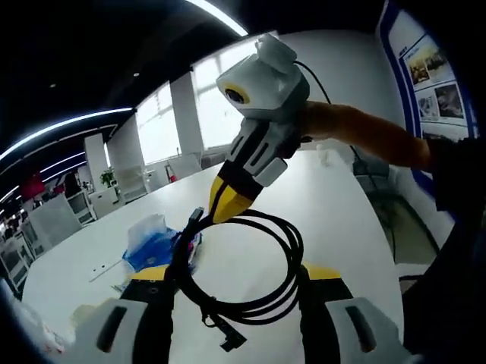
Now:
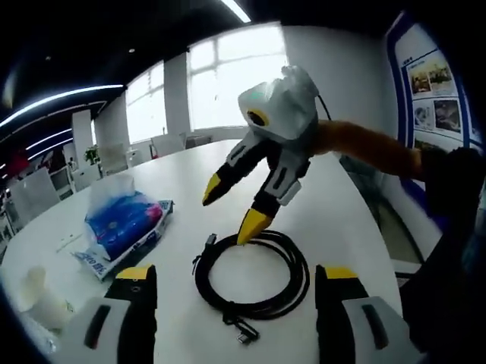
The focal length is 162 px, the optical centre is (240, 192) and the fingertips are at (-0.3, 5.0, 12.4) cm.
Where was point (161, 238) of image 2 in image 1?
[194, 269]
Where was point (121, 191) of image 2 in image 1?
[154, 229]
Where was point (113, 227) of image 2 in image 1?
[152, 263]
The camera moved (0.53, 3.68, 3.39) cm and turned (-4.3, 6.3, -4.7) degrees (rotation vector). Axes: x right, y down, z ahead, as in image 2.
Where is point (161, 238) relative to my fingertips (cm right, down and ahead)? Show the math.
Match in image 1: (194, 269)
Lens distortion: too large to triangulate
Estimated depth ≈ 23.5 cm
Right of the camera ≈ -13.0 cm
Down from the camera ≈ 7.6 cm
From the fingertips = (right, down, depth) − fingertips = (-13.0, 7.6, 23.5) − (-0.3, 5.0, 12.4) = (-12.7, 2.6, 11.1) cm
Between the fingers? no
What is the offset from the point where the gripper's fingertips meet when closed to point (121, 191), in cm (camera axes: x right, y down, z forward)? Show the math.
Match in image 1: (154, 229)
Lens distortion: too large to triangulate
Estimated depth ≈ 21.5 cm
Right of the camera ≈ -19.9 cm
Down from the camera ≈ -0.2 cm
From the fingertips = (right, down, depth) − fingertips = (-19.9, -0.2, 21.5) − (-0.3, 5.0, 12.4) = (-19.6, -5.2, 9.1) cm
Between the fingers? no
